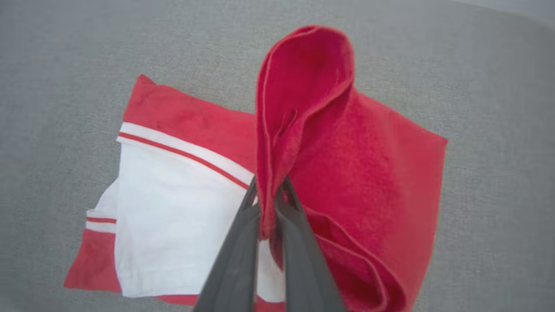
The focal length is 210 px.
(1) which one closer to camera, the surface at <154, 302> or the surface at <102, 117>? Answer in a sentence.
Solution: The surface at <154, 302> is closest.
